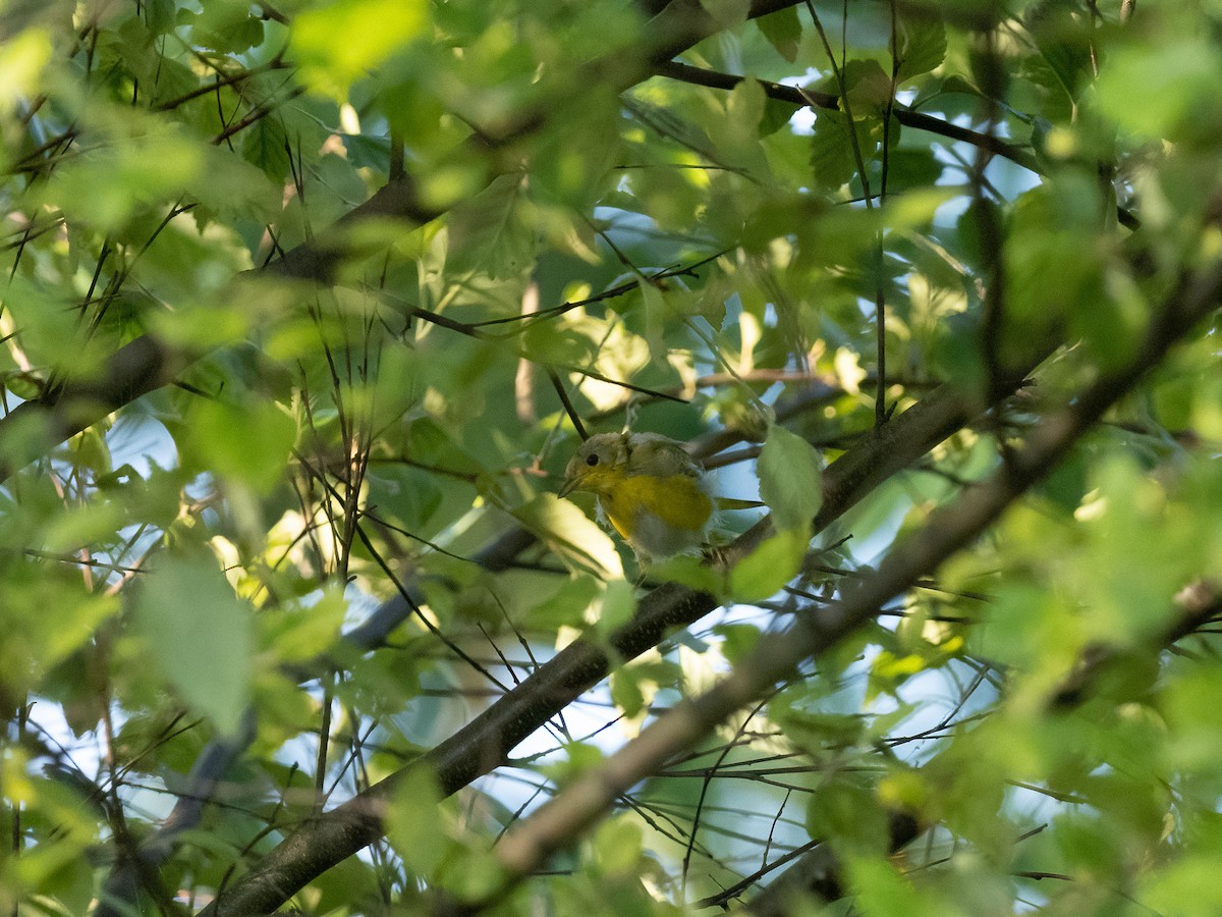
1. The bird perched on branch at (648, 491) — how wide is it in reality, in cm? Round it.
~5 centimeters
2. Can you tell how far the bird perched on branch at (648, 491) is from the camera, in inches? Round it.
~32 inches
